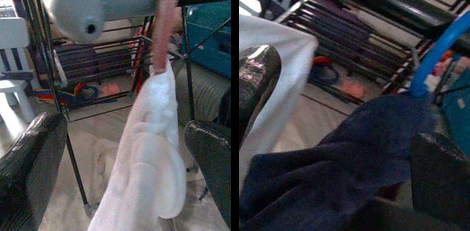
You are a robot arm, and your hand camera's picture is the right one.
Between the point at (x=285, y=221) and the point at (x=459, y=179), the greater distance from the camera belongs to the point at (x=285, y=221).
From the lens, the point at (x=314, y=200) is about 12.2 cm away.
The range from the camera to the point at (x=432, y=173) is 8.7 cm.
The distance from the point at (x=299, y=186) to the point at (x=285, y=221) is 1.6 cm.
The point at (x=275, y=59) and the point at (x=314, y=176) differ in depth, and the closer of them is the point at (x=275, y=59).
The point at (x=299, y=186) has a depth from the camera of 12.2 cm.
